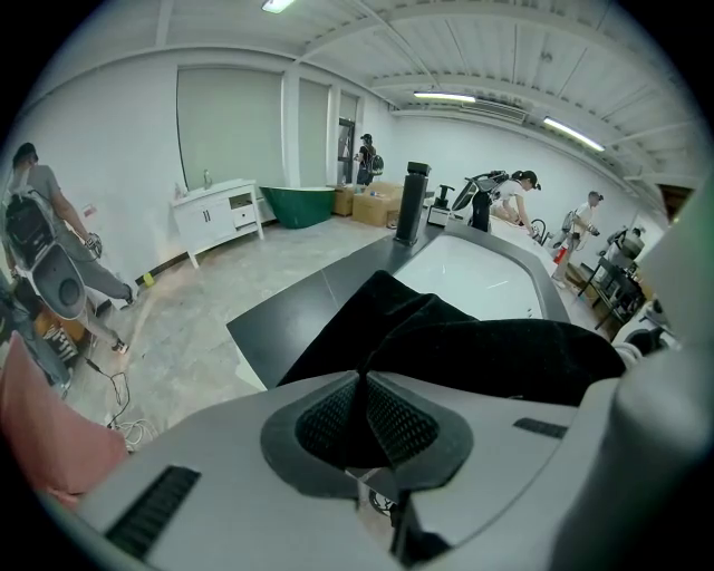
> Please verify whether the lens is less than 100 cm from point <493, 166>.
nope
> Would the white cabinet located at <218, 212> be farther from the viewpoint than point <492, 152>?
nope
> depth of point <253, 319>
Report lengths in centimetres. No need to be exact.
19 cm
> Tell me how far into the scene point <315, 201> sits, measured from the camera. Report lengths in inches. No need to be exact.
92 in
